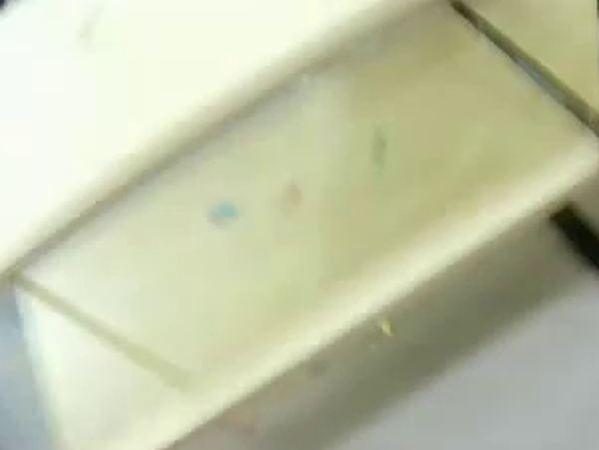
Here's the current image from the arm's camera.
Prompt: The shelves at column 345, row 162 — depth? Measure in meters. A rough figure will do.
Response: 0.49

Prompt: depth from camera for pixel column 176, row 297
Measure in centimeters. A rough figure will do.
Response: 48

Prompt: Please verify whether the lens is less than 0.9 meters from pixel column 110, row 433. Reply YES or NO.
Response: YES

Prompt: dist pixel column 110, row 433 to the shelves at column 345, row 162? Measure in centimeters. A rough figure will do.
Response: 24

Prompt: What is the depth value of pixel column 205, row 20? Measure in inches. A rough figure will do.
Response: 12

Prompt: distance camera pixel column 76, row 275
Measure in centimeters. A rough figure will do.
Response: 53

